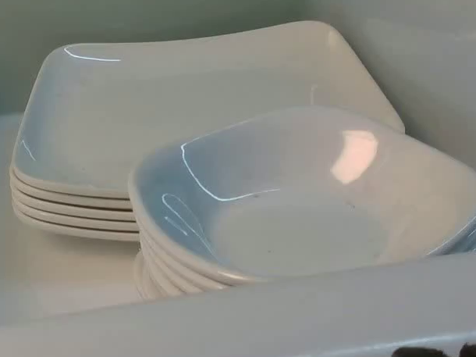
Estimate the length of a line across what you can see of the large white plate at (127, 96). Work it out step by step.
Actual span ≈ 22.7 cm
Edge pixels: (20, 129), (381, 92)
Span in the image = √((381 - 20)² + (129 - 92)²) = 363 px
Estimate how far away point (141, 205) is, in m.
0.262
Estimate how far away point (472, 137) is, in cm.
37.5
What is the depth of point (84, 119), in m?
0.475
